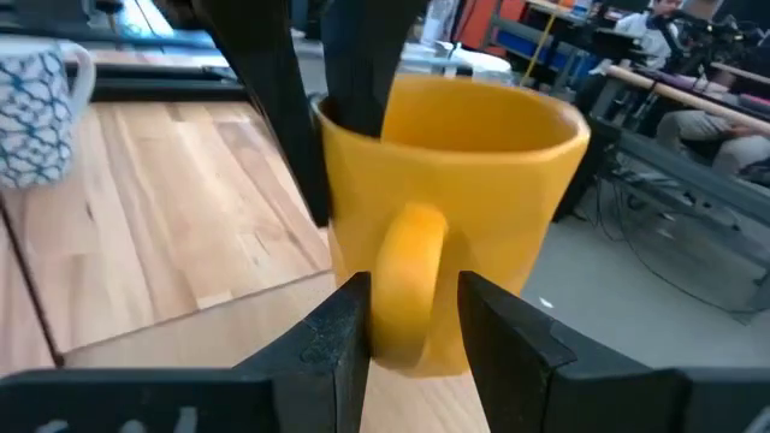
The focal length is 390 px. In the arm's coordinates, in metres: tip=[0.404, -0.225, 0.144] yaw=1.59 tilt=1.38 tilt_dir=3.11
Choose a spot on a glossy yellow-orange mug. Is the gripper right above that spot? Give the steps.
Glossy yellow-orange mug: at (448, 188)
Spot straight below the gripper: (421, 283)
Gap right in the picture ≈ 0.000 m
Gap up in the picture ≈ 0.006 m
Picture right, in the arm's axes = (cos(yaw), sin(yaw)) = (cos(1.59), sin(1.59)) = (-0.019, 1.000)
Picture up, in the arm's axes = (-sin(yaw), cos(yaw)) = (-1.000, -0.019)
Move = gap right × picture right + gap up × picture up = 0.000 × (-0.019, 1.000) + 0.006 × (-1.000, -0.019) = (-0.006, 0.000) m
Target = tip + move = (0.404, -0.225) + (-0.006, 0.000) = (0.398, -0.225) m
Distance to move = √((-0.006)² + 0.000²) = 0.006 m
Lined up (within 0.02 m)? 0.006 < 0.02, so yes
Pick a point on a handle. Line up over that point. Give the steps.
Handle: at (404, 276)
Spot straight below the gripper: (421, 283)
Gap right in the picture ≈ -0.008 m
Gap up in the picture ≈ -0.013 m
Picture right, in the arm's axes = (cos(yaw), sin(yaw)) = (cos(1.59), sin(1.59)) = (-0.019, 1.000)
Picture up, in the arm's axes = (-sin(yaw), cos(yaw)) = (-1.000, -0.019)
Move = gap right × picture right + gap up × picture up = -0.008 × (-0.019, 1.000) + (-0.013) × (-1.000, -0.019) = (0.013, -0.008) m
Target = tip + move = (0.404, -0.225) + (0.013, -0.008) = (0.417, -0.233) m
Distance to move = √(0.013² + (-0.008)²) = 0.015 m
Lined up before moving (within 0.02 m)? 0.015 < 0.02, so yes
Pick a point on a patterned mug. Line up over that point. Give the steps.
Patterned mug: at (41, 108)
Spot straight below the gripper: (421, 283)
Gap right in the picture ≈ -0.252 m
Gap up in the picture ≈ 0.199 m
Picture right, in the arm's axes = (cos(yaw), sin(yaw)) = (cos(1.59), sin(1.59)) = (-0.019, 1.000)
Picture up, in the arm's axes = (-sin(yaw), cos(yaw)) = (-1.000, -0.019)
Move = gap right × picture right + gap up × picture up = -0.252 × (-0.019, 1.000) + 0.199 × (-1.000, -0.019) = (-0.194, -0.256) m
Target = tip + move = (0.404, -0.225) + (-0.194, -0.256) = (0.210, -0.481) m
Distance to move = √((-0.194)² + (-0.256)²) = 0.321 m
Lined up before moving (within 0.02 m)? 0.321 ≥ 0.02, so no
